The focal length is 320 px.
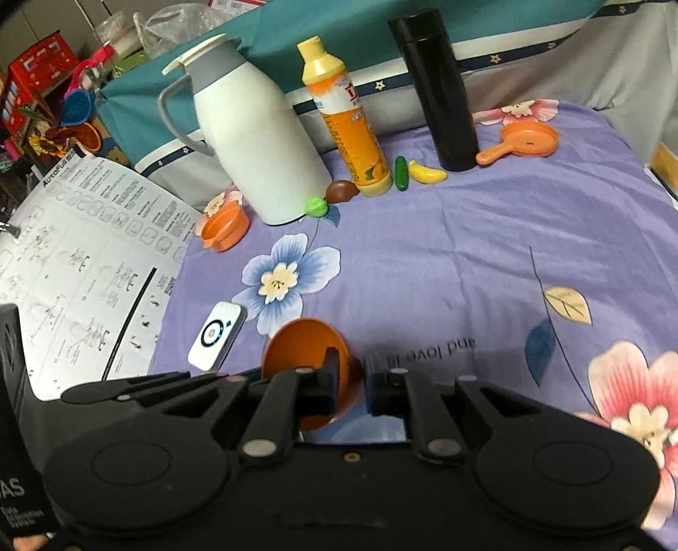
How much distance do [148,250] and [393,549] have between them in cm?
70.4

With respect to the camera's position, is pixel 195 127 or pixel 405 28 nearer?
pixel 405 28

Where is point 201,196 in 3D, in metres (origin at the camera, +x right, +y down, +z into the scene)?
(-0.360, -0.203, 0.682)

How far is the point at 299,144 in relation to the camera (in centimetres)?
43.8

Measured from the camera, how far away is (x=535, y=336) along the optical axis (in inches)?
9.50

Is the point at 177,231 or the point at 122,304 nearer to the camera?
the point at 122,304

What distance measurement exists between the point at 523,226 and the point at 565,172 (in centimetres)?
11.9

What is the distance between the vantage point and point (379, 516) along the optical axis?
1.54 inches

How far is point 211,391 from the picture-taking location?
8.0 cm

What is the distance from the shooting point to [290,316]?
0.376 metres

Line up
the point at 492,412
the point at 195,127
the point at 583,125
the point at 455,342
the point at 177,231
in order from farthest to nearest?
the point at 177,231 → the point at 195,127 → the point at 583,125 → the point at 455,342 → the point at 492,412

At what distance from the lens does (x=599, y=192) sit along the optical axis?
11.38 inches

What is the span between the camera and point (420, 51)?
0.294m

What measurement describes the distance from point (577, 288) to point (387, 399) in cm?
25.6

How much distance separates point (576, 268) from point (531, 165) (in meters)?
0.176

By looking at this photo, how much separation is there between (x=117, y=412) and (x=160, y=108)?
387 mm

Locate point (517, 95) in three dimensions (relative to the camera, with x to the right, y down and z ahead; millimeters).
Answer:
(274, -305, 402)

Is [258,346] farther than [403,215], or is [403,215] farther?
[403,215]

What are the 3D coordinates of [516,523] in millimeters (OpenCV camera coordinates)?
(26, 39, 34)

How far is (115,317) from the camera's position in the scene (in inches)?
18.41

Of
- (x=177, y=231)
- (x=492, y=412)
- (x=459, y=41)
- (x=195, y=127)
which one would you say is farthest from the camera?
(x=177, y=231)

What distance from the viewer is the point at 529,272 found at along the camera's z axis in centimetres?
28.0

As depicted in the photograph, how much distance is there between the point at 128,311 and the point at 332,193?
44.0 cm
